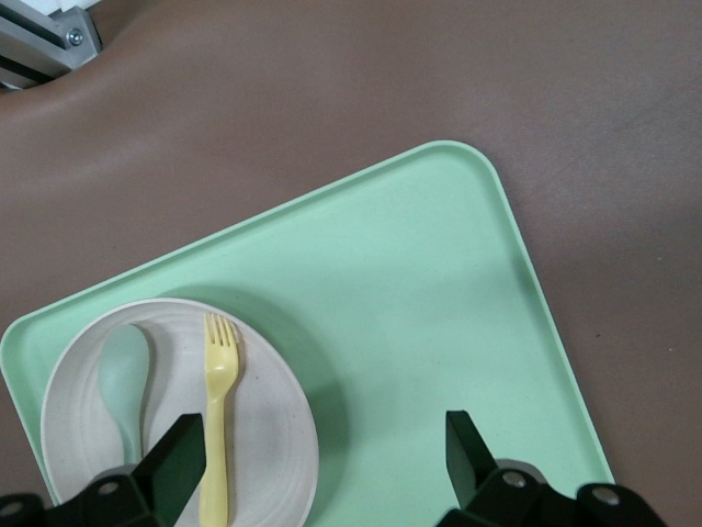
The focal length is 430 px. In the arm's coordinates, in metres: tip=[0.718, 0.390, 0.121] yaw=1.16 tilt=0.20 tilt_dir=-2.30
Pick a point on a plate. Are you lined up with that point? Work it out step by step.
Plate: pixel (264, 422)
Where the gripper would land: (369, 345)
Error right in the image ~ -0.072 m
Error up in the image ~ -0.054 m
Image right, in the arm's axes = (cos(yaw), sin(yaw)) = (cos(1.16), sin(1.16)) = (0.399, 0.917)
Image up, in the arm's axes = (-sin(yaw), cos(yaw)) = (-0.917, 0.399)
Move = error right * image right + error up * image up = -0.072 * (0.399, 0.917) + (-0.054) * (-0.917, 0.399) = (0.021, -0.088) m
Goal = tip + move = (0.718, 0.390) + (0.021, -0.088) = (0.739, 0.302) m
Length of the move = sqrt(0.021**2 + (-0.088)**2) = 0.090 m
Lined up (within 0.02 m)? 0.090 >= 0.02, so no
